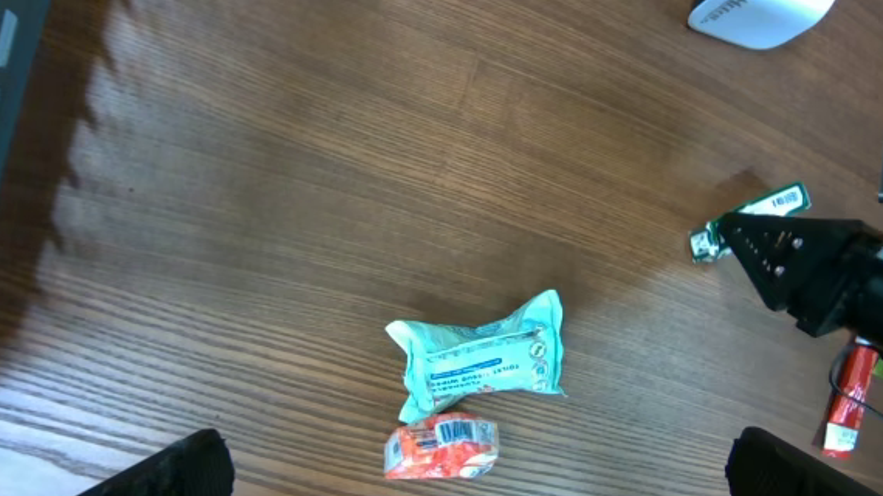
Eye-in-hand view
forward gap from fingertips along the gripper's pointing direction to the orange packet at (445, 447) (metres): 0.177
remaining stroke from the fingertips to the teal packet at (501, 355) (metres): 0.208
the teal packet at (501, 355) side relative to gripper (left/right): right
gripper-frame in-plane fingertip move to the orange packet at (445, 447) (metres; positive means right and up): (-0.025, -0.172)
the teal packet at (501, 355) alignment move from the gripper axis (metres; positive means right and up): (0.012, -0.122)
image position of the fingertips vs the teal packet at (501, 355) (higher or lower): lower
